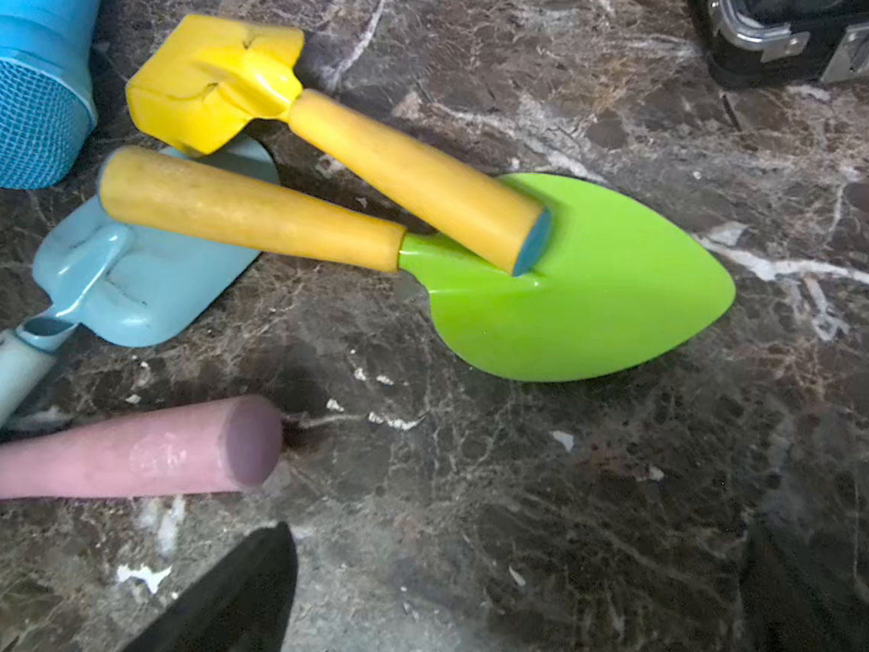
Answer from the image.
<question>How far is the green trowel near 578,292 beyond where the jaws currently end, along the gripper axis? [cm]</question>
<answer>9.2</answer>
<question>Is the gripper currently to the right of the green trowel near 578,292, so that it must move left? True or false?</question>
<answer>False</answer>
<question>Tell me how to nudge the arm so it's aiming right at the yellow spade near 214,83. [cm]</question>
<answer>left: 11.6 and up: 5.6</answer>
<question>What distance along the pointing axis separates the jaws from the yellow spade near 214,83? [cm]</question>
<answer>14.0</answer>
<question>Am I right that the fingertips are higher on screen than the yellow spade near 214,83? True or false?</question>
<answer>False</answer>
